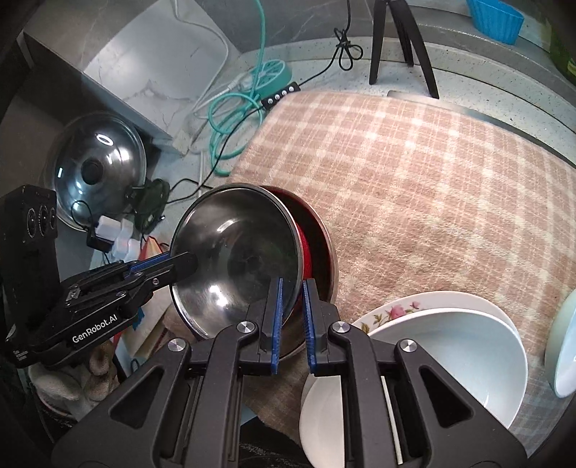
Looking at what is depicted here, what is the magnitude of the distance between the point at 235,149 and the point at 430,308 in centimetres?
36.7

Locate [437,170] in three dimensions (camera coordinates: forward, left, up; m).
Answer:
(0.182, -0.149, 0.058)

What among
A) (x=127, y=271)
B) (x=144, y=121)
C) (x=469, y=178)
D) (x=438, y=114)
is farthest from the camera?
(x=144, y=121)

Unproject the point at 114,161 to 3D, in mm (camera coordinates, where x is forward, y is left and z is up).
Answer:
(408, 437, 167)

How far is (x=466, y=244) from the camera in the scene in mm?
151

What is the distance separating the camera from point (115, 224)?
1.213 feet

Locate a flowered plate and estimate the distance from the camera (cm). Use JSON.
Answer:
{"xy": [396, 310], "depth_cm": 14.5}

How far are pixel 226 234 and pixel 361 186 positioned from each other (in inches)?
5.42

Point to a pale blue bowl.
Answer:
(563, 352)

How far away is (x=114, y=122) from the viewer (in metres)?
0.393

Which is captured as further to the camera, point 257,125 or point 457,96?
point 257,125

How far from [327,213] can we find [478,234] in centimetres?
15.4

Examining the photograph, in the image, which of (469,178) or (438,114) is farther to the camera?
(438,114)

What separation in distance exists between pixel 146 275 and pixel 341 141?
23.6 centimetres

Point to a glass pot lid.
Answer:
(97, 169)

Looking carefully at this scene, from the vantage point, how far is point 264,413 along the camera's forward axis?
0.596ft

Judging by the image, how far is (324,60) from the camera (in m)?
0.359

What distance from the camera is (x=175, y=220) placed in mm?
382

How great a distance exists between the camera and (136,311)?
10.1cm

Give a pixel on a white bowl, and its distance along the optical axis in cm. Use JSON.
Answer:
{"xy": [450, 360], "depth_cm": 12.5}

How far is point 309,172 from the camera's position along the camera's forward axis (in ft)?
0.808
